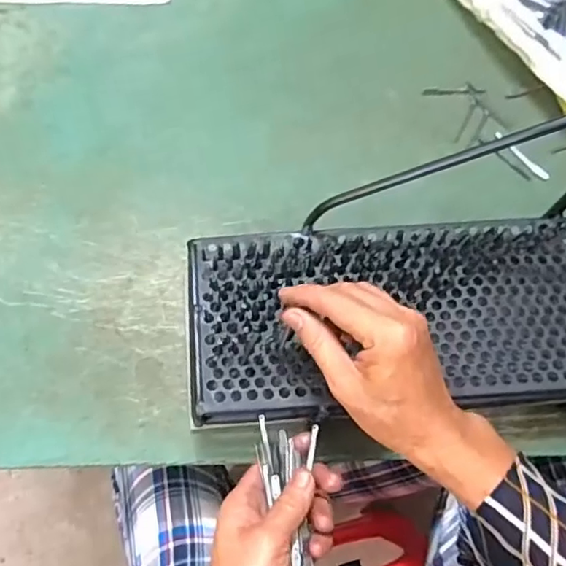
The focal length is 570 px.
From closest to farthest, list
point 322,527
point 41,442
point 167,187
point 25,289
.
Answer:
point 322,527 → point 41,442 → point 25,289 → point 167,187

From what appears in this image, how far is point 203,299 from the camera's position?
0.430m

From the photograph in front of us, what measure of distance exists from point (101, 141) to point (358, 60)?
286 millimetres

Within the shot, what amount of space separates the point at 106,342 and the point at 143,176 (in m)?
0.176

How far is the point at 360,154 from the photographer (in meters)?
0.587

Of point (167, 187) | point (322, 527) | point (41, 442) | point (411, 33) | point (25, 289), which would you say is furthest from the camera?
point (411, 33)

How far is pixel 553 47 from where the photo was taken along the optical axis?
24.50 inches

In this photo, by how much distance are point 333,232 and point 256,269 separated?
0.244 ft

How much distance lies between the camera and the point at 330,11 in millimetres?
651

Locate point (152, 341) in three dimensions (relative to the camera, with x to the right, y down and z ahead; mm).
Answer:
(-115, 52, 486)

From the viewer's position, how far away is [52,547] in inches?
37.73

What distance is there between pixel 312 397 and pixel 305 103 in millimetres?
335

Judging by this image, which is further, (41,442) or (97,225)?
(97,225)

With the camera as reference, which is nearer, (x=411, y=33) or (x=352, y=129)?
(x=352, y=129)

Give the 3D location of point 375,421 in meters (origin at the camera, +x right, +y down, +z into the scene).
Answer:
(0.054, 0.083, 0.337)

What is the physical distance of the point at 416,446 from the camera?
1.086ft

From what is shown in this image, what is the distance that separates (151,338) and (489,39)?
1.622 feet

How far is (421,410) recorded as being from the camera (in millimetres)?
326

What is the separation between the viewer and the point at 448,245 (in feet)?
1.510

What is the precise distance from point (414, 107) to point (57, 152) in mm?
371

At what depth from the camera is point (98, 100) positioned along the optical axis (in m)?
0.596

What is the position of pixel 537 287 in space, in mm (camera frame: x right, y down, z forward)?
(202, 4, 469)

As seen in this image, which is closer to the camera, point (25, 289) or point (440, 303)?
point (440, 303)
